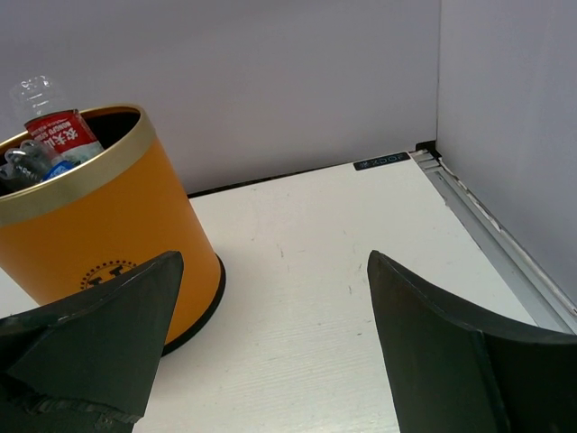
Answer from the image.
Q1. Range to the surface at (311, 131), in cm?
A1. 71.6 centimetres.

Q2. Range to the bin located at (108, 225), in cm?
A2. 35.6 centimetres.

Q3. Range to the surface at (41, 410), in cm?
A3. 6.9 centimetres.

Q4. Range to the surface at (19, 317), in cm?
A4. 8.0 centimetres.

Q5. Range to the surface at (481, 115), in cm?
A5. 54.3 centimetres.

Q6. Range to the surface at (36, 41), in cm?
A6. 58.8 centimetres.

